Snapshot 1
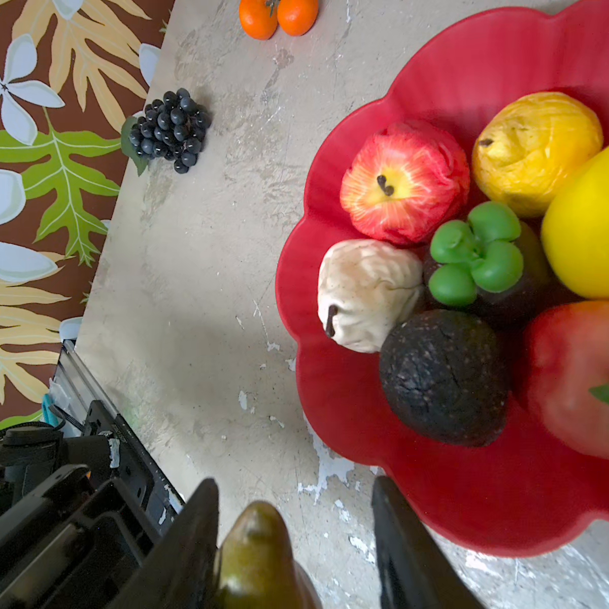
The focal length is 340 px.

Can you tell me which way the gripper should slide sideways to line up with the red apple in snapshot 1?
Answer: Right
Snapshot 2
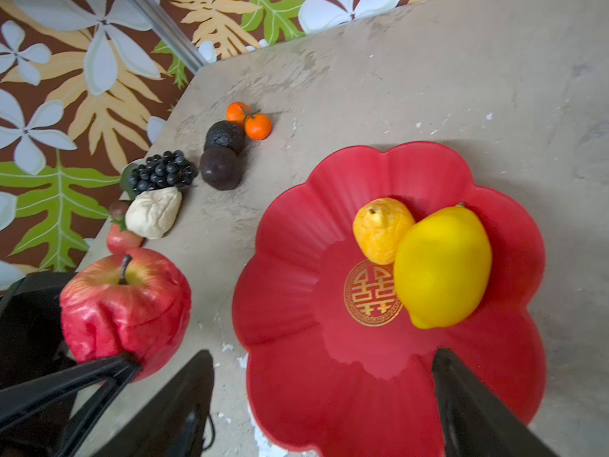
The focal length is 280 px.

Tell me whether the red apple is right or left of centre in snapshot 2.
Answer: Left
